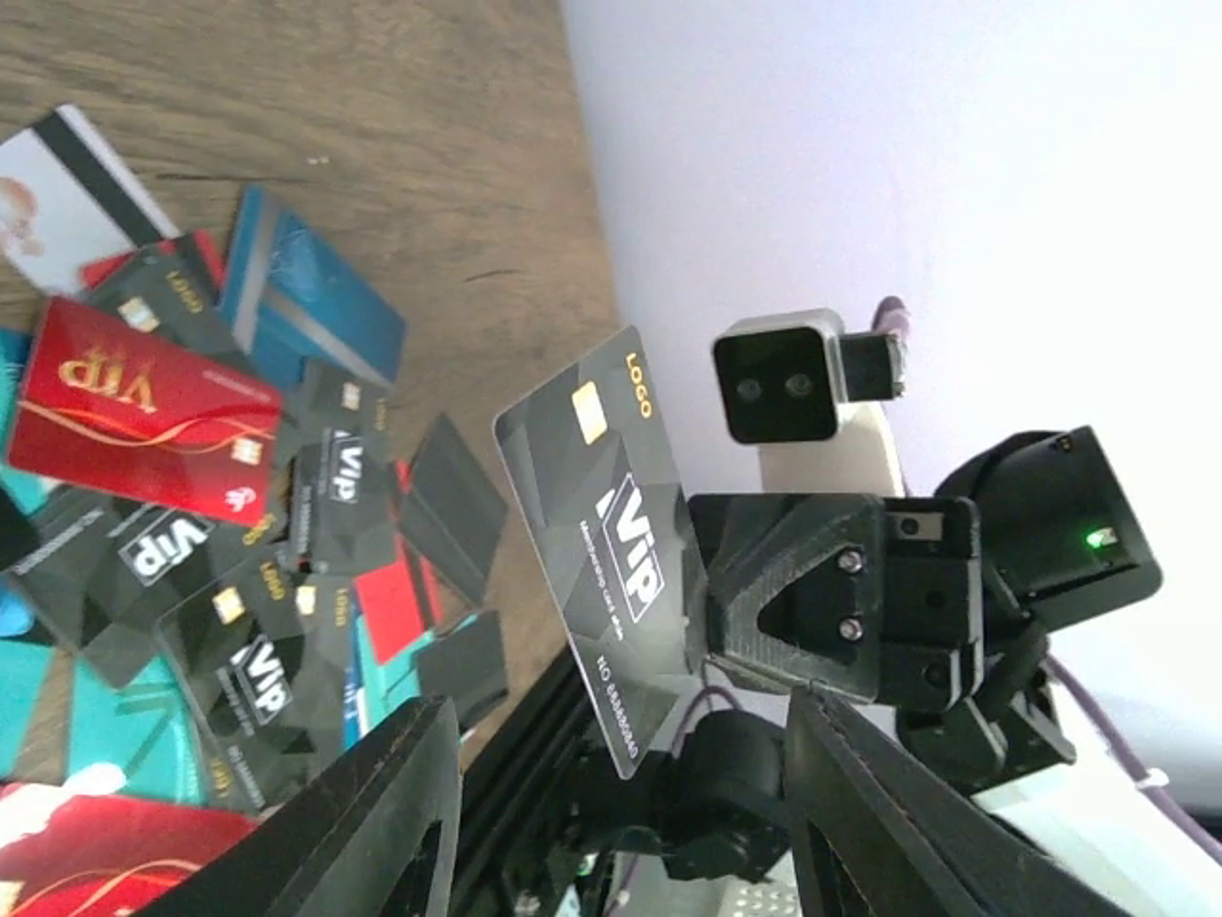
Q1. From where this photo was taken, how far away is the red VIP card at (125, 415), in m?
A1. 0.235 meters

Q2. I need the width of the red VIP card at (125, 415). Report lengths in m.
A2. 0.053 meters

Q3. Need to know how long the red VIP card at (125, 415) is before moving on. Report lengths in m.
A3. 0.083 meters

